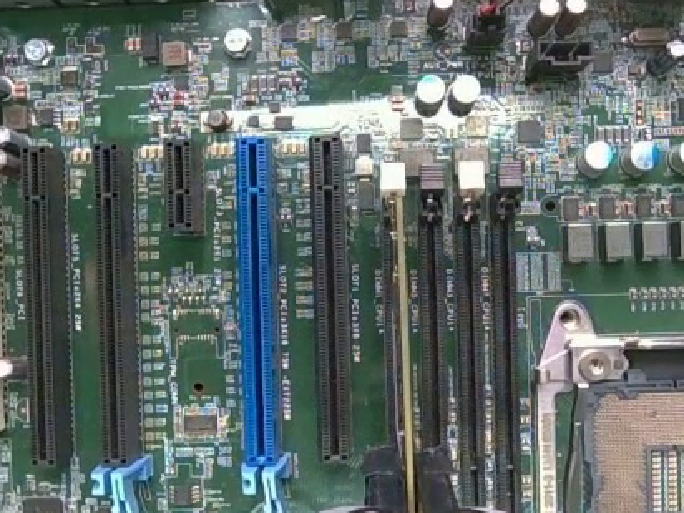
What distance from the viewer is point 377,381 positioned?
18.7 cm

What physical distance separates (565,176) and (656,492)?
0.094 m

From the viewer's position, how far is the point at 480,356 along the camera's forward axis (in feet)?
0.601

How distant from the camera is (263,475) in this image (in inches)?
6.97

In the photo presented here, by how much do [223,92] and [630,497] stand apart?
0.541 ft

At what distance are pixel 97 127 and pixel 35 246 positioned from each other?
0.039 meters

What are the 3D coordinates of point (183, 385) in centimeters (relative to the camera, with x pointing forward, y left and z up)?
(19.2, 4.6, -3.8)

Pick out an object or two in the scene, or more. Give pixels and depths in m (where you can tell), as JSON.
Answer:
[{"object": "green motherboard", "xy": [206, 278], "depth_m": 0.192}, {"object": "gpu", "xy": [404, 359]}]

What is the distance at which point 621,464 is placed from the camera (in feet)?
0.590

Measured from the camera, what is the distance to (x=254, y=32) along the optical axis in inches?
7.58

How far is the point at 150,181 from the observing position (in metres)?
0.194

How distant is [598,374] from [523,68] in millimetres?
90

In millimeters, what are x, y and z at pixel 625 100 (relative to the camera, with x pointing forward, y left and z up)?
(184, -81, 45)

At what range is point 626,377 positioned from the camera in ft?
0.591

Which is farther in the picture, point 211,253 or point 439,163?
point 211,253

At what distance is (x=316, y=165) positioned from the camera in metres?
0.184
